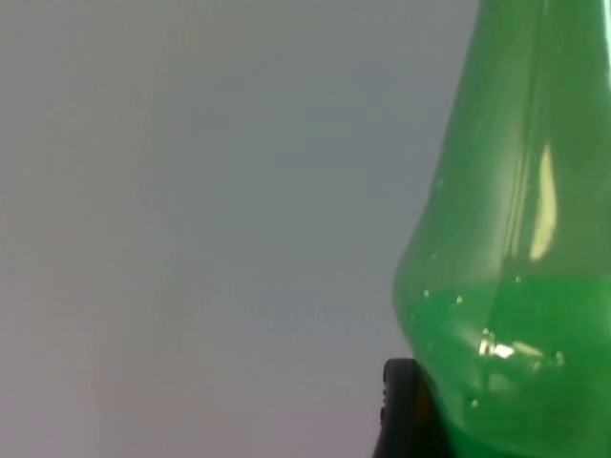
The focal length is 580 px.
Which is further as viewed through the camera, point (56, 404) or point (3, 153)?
point (56, 404)

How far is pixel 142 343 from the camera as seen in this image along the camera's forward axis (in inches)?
10.39

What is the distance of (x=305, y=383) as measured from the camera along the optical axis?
0.289m

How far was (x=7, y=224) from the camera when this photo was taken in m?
0.239

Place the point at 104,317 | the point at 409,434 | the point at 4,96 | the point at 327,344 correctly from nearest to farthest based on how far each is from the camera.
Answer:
the point at 409,434 < the point at 4,96 < the point at 104,317 < the point at 327,344

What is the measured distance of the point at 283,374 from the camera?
0.935 feet

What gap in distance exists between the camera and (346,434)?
0.307 meters

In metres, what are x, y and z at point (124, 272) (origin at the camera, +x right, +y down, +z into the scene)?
(-0.080, 0.014, 0.255)

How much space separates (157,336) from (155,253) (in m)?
0.039

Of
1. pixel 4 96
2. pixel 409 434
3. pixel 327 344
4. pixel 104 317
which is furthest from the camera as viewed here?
pixel 327 344

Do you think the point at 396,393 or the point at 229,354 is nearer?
the point at 396,393

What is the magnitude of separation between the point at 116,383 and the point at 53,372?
27 mm

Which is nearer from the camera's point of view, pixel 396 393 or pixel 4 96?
pixel 396 393

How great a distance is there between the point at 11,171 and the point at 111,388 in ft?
0.340

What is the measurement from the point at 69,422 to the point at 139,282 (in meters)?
0.073

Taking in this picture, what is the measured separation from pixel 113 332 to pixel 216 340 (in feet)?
0.150

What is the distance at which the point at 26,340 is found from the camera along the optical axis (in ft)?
0.827

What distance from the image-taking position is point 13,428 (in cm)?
26.3

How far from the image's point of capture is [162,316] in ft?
0.864

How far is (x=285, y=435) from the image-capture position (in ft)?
0.976

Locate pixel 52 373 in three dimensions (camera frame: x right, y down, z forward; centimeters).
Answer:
(-11.2, 5.9, 25.8)

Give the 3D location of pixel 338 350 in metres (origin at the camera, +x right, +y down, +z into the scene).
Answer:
(0.014, 0.055, 0.288)

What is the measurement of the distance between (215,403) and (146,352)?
0.042m
